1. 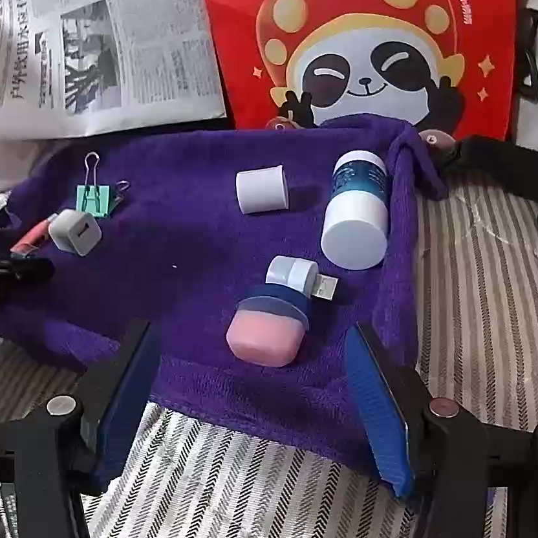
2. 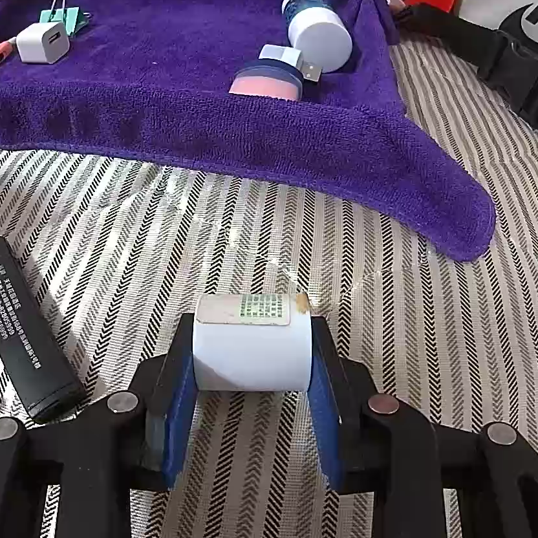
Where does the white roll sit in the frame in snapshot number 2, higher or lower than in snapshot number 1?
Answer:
Lower
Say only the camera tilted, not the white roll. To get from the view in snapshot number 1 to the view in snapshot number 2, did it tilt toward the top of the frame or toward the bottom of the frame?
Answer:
Toward the top of the frame
